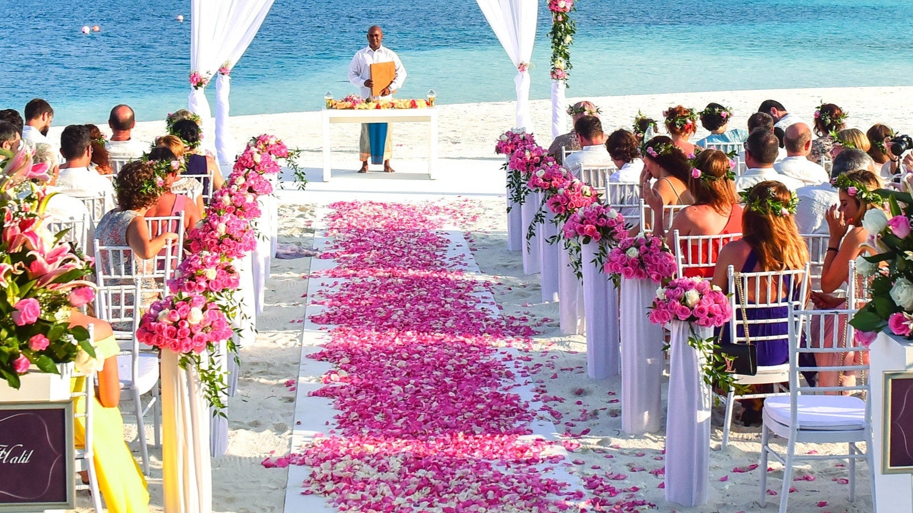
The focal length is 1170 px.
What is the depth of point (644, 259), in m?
5.883
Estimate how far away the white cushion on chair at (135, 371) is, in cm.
557.4
